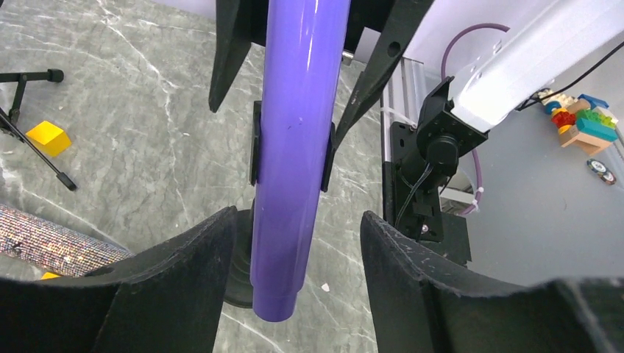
Which object has the greater depth, the glossy purple stick microphone located at (x=298, y=147) or point (x=156, y=276)?

The glossy purple stick microphone located at (x=298, y=147).

am i right that point (x=263, y=214) is further from camera than point (x=578, y=244)

No.

Depth check: is point (x=422, y=35) in front of point (x=243, y=154) from the camera's point of view?

No.

Compute the depth of point (x=96, y=20) in camera coordinates. I need it in millimeters.

486mm.

the depth at point (x=463, y=170) (millimeters)?

512mm.

Work out how far the glossy purple stick microphone located at (x=298, y=147) is from point (x=156, y=276). I need it in millimeters.

79mm.

